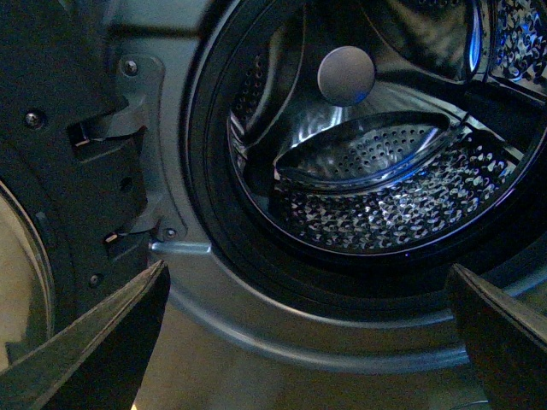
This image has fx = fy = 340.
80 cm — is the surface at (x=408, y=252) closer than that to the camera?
yes
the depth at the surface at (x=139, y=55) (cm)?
23 cm
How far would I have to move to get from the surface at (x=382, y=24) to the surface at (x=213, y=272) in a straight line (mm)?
523 mm
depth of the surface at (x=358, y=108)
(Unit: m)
0.68 m
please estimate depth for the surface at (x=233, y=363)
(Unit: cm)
40 cm
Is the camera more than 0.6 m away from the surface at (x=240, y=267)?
no
